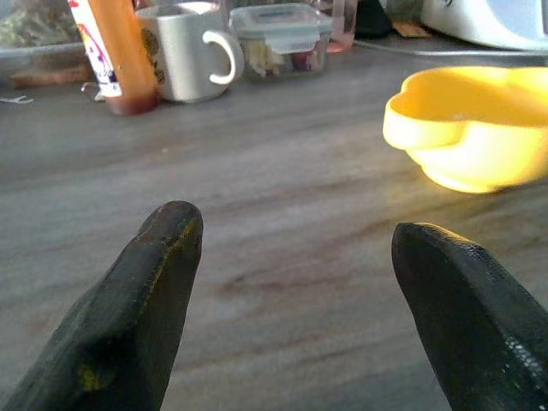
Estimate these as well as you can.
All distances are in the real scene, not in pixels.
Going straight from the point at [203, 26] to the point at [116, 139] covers 132 mm.
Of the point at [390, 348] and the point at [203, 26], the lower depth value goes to the point at [390, 348].
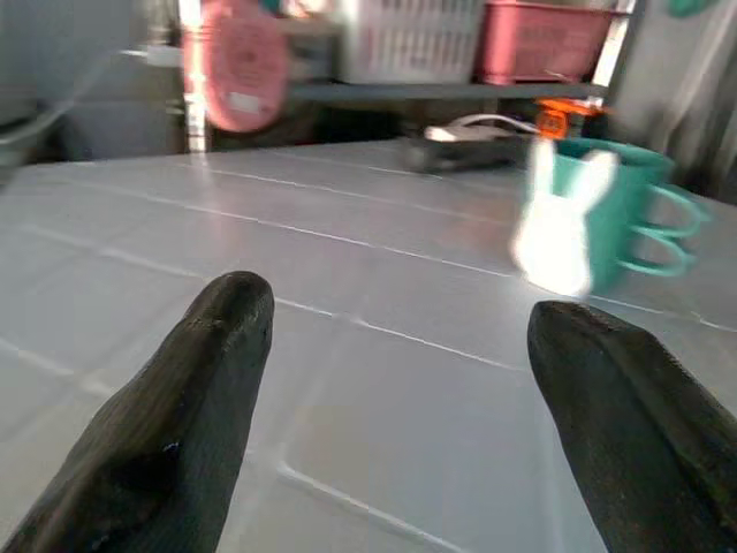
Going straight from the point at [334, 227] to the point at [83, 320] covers 206 mm.
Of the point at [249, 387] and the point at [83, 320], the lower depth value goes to the point at [249, 387].
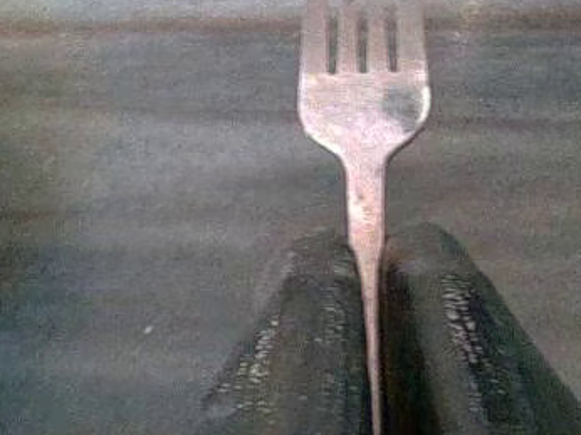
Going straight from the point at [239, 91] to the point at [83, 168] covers 36 mm.
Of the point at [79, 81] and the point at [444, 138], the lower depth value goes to the point at [444, 138].
